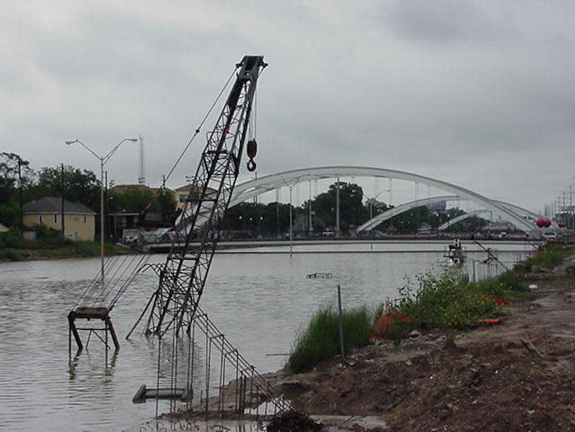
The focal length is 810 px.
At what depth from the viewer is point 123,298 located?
4281cm

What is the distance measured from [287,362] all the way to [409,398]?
20.8 feet

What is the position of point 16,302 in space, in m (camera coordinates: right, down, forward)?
(-13.45, 4.26, 40.16)

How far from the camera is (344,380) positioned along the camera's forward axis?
14.8 metres

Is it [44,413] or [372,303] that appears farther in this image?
[372,303]

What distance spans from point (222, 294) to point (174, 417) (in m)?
31.4

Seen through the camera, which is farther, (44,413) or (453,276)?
(453,276)

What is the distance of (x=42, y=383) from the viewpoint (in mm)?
18609

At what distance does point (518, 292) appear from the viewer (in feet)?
104

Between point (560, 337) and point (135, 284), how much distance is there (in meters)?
40.7

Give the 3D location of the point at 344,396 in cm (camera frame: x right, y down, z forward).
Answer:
(97, 309, 1384)

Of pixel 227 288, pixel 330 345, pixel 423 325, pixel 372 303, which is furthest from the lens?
pixel 227 288

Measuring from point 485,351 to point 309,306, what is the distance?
22.9 metres

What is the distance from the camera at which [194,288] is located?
28.1 meters

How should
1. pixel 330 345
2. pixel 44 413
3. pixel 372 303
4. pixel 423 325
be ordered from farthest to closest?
pixel 372 303 → pixel 423 325 → pixel 330 345 → pixel 44 413

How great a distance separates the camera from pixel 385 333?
2081cm

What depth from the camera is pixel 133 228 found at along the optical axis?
4425cm

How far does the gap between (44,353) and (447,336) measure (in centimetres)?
1147

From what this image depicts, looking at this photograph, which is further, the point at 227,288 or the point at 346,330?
the point at 227,288

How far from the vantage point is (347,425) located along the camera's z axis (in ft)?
40.1

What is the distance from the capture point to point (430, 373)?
552 inches

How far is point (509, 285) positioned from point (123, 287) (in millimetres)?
15490

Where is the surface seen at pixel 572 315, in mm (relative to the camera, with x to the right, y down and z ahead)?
(7753, 2709, 21984)
